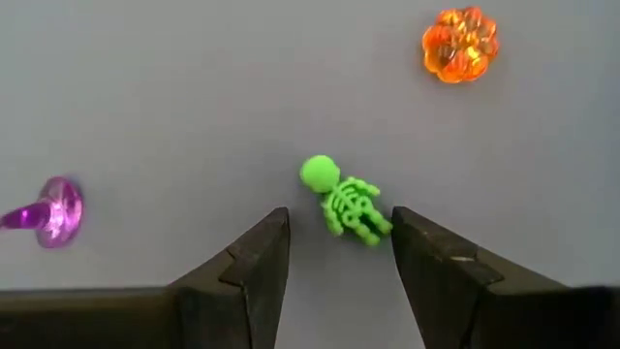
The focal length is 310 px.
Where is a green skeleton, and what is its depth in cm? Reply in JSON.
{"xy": [350, 209], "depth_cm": 10.6}
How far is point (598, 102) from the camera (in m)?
0.115
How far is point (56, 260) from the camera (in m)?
0.111
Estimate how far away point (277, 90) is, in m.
0.111
